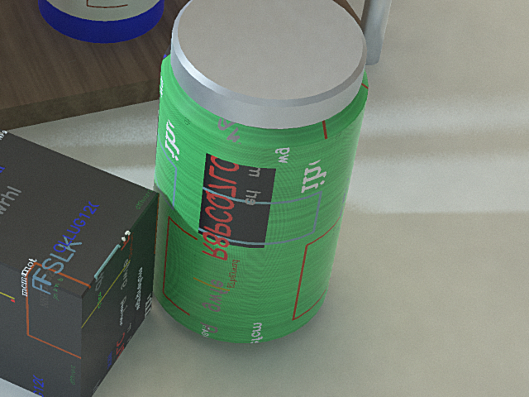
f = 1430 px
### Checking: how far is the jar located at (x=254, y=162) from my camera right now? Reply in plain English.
Looks like 54.5 centimeters.

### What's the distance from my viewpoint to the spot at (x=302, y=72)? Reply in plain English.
Approximately 54.1 centimeters.

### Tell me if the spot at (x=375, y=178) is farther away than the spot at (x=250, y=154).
Yes.

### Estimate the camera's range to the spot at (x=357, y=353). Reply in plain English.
Looks like 63.5 centimeters.

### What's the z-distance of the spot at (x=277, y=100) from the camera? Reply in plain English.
52.9 centimeters or so.

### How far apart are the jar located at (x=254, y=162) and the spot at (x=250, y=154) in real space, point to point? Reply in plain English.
I'd say 0.4 centimeters.

